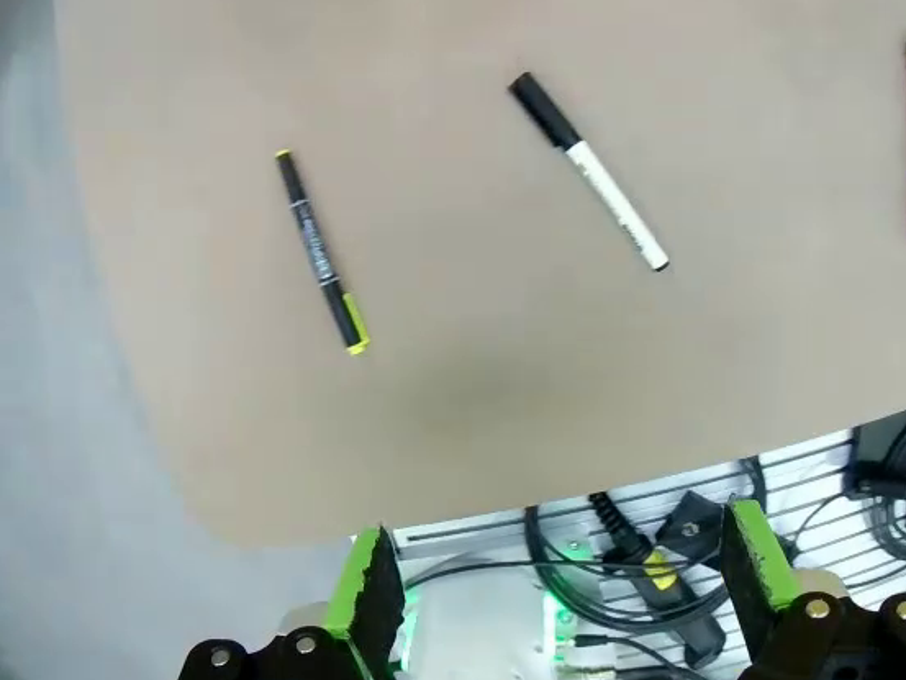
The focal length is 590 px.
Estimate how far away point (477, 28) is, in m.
0.310
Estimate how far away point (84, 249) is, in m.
1.292
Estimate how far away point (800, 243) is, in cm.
33.3
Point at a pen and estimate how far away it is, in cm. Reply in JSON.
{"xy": [339, 300], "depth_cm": 35.1}
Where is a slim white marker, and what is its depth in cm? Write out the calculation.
Position in the image: (541, 107)
Opposite edges: (518, 79), (668, 265)
Span in pixels = sqrt((668 - 518)**2 + (265 - 79)**2) = 239 px
Actual span ~ 13.8 cm
Depth = focal length * actual span / span in pixels = 590 * 13.8 / 239 = 34.1 cm
